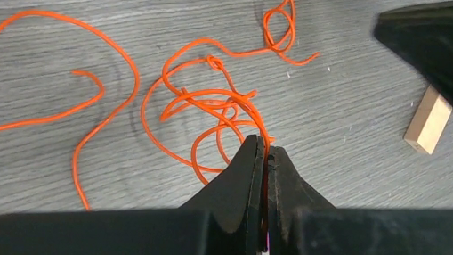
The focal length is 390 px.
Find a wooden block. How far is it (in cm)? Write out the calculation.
Pixel: (434, 110)
Edges: (415, 114), (443, 128)
Size in the image = √((443 − 415)² + (128 − 114)²) = 31 px
Real size ≈ 2.7 cm
Depth = focal length × real size / size in the image = 390 × 2.7 / 31 = 34.0 cm
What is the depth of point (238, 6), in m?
0.23
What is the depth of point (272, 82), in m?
0.25
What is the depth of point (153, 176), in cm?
21.7
